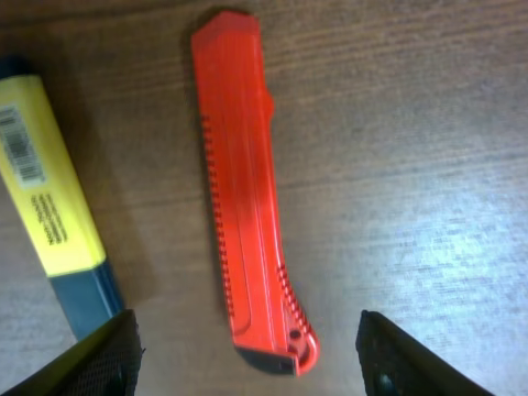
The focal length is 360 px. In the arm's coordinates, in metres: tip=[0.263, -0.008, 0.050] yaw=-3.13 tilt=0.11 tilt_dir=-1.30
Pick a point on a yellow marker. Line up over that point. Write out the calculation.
Yellow marker: at (6, 95)
Where the gripper would land: (254, 247)
Gap right in the picture ≈ -0.088 m
Gap up in the picture ≈ 0.057 m
Picture right, in the arm's axes = (cos(yaw), sin(yaw)) = (cos(-3.13), sin(-3.13)) = (-1.000, -0.012)
Picture up, in the arm's axes = (-sin(yaw), cos(yaw)) = (0.012, -1.000)
Move = gap right × picture right + gap up × picture up = -0.088 × (-1.000, -0.012) + 0.057 × (0.012, -1.000) = (0.089, -0.056) m
New position = tip + move = (0.263, -0.008) + (0.089, -0.056) = (0.352, -0.064) m
Length of the move = √(0.089² + (-0.056)²) = 0.105 m
Lined up to begin with (within 0.02 m)? 0.105 ≥ 0.02, so no
